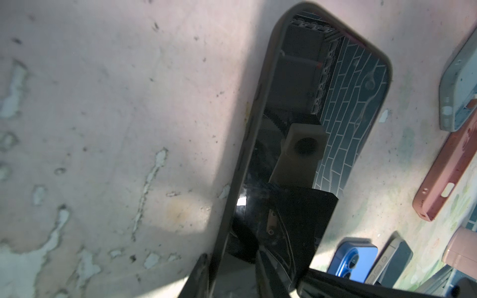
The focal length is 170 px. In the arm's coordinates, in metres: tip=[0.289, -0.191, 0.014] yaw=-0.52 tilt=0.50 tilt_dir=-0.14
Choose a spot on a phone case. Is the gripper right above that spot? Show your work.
Phone case: at (254, 108)
Spot straight below the gripper: (228, 255)
Error right in the picture ≈ 0.016 m
Error up in the picture ≈ 0.076 m
Picture right, in the arm's axes = (cos(yaw), sin(yaw)) = (cos(-0.52), sin(-0.52)) = (0.868, -0.497)
Picture up, in the arm's axes = (-sin(yaw), cos(yaw)) = (0.497, 0.868)
Move = error right × picture right + error up × picture up = 0.016 × (0.868, -0.497) + 0.076 × (0.497, 0.868) = (0.052, 0.058) m
Goal = tip + move = (0.289, -0.191) + (0.052, 0.058) = (0.341, -0.133) m
Distance to move = √(0.052² + 0.058²) = 0.078 m
Lined up (within 0.02 m)? 0.078 ≥ 0.02, so no
